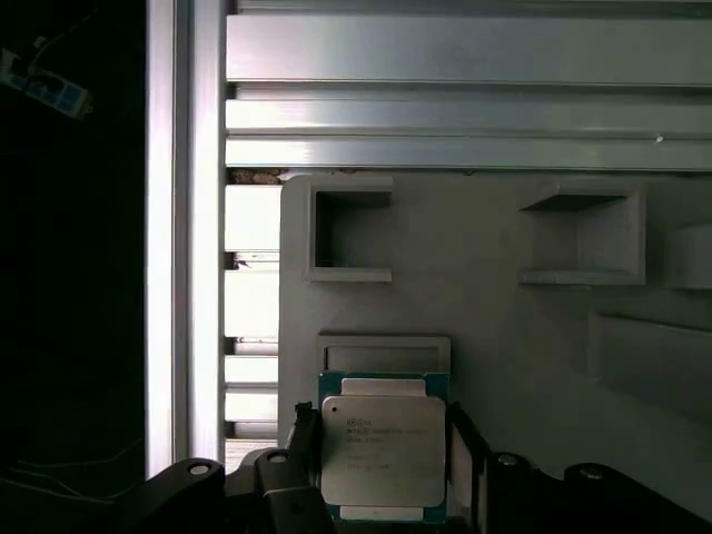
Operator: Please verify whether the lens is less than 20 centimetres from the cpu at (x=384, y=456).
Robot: yes
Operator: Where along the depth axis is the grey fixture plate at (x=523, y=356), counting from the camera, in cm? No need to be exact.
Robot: 20 centimetres
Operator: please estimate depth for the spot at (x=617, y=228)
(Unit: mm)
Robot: 168 millimetres
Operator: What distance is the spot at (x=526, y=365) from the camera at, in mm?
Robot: 199 millimetres
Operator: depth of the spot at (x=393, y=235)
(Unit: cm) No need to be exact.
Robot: 20 centimetres
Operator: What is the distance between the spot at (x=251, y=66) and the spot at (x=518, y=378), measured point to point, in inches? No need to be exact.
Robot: 7 inches
